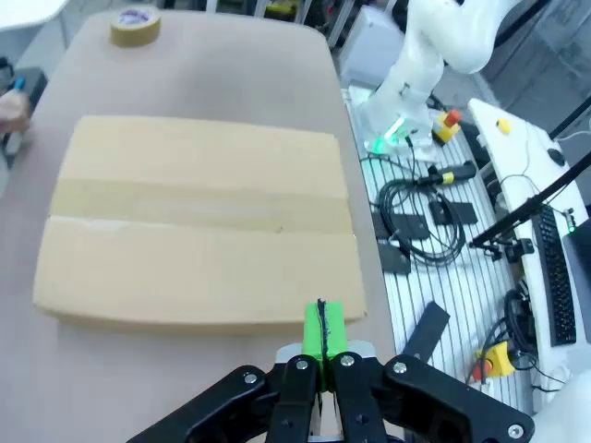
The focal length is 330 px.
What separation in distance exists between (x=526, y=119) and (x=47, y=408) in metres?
3.529

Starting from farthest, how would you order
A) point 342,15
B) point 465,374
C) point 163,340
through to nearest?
point 342,15
point 465,374
point 163,340

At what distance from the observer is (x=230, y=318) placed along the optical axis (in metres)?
0.307

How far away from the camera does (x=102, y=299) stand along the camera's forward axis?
0.276 meters

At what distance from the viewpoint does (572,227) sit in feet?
2.799

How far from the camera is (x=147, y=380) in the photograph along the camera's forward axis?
0.345 meters

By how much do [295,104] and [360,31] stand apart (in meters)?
1.638

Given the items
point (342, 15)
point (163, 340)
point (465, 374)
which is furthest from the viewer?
point (342, 15)

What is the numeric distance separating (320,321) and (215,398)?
56 mm

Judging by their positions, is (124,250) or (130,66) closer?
(124,250)

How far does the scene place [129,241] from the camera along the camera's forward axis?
1.010 feet

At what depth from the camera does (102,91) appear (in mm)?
498

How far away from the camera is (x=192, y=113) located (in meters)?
0.528

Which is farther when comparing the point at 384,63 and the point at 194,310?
the point at 384,63

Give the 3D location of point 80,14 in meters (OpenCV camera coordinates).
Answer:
(-1.582, -1.577, 1.766)

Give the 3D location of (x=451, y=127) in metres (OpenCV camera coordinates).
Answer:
(0.454, -0.281, 0.860)

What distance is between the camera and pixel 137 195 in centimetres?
33.1

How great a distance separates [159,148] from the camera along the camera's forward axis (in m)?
0.363

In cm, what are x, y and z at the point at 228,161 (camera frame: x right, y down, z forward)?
(-7.5, -7.5, 38.1)

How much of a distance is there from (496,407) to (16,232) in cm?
53.6

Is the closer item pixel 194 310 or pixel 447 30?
pixel 194 310

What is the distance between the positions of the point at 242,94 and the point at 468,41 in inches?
17.60

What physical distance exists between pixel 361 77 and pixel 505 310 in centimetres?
198.9
